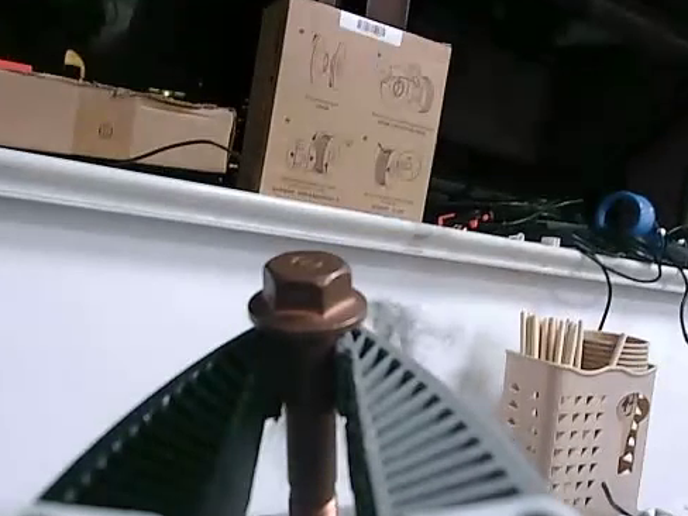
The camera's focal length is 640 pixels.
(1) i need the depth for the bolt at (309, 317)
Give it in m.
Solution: 0.120 m
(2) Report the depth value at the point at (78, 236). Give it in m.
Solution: 0.447 m
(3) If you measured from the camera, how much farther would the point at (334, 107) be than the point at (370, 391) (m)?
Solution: 0.520 m
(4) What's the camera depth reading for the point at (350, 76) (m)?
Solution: 0.630 m
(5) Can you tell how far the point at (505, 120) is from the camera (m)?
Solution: 0.985 m
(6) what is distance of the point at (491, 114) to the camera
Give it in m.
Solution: 0.965 m
